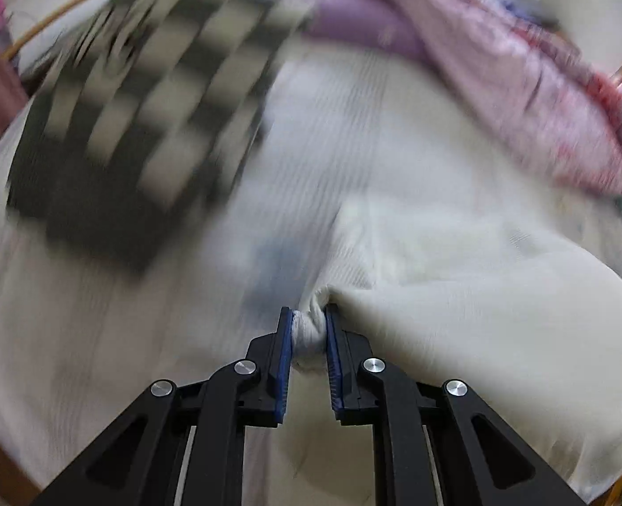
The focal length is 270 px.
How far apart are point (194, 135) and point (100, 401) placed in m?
0.28

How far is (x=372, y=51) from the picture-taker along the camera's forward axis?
1.435 feet

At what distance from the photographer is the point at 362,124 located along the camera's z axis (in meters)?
0.35

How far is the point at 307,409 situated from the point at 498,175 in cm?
43.0

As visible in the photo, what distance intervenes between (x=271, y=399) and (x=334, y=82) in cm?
44.2

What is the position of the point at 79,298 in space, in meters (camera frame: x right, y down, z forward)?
(-0.262, 0.054, 0.222)

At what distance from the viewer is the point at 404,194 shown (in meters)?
0.31

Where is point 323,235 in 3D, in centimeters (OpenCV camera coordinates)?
(1.3, -1.8, 28.0)

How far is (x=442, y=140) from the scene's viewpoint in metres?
0.36

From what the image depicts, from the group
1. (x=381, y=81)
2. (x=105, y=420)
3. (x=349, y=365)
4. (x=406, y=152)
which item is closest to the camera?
(x=349, y=365)

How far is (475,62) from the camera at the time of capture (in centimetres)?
37.2

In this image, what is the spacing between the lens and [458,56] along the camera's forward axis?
0.38m

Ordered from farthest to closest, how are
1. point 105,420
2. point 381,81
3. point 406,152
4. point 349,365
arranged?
point 381,81, point 406,152, point 105,420, point 349,365

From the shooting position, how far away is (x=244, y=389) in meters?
0.07

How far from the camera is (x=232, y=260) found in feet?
0.85

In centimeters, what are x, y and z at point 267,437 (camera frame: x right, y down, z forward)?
(-3.9, 16.8, 20.4)

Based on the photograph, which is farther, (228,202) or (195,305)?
(228,202)

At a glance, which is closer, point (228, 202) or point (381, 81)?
point (228, 202)

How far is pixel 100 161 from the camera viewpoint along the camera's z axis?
0.514ft

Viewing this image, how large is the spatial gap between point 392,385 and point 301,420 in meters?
0.18

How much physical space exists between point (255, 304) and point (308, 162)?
17.4 cm

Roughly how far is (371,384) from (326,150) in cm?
29.6

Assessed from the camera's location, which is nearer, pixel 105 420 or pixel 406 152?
pixel 105 420
